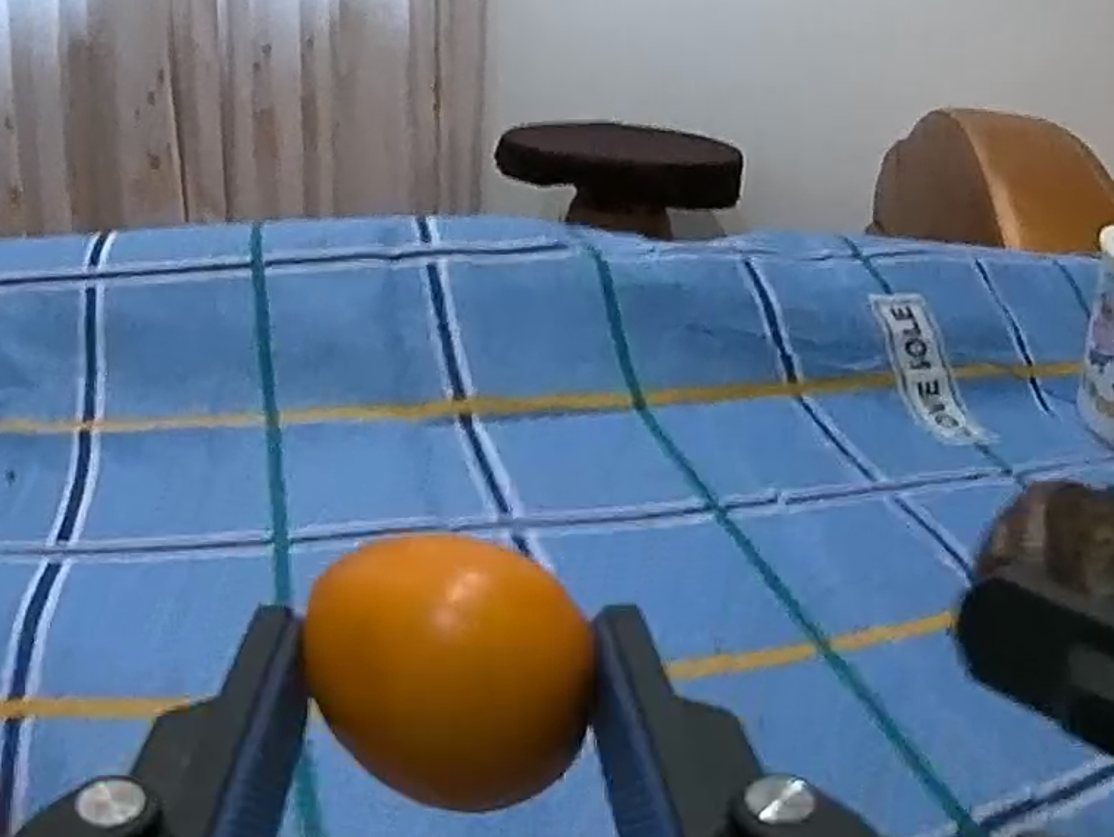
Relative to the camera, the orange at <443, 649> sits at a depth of 10.0 cm.
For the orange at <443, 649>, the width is 3.5 cm.
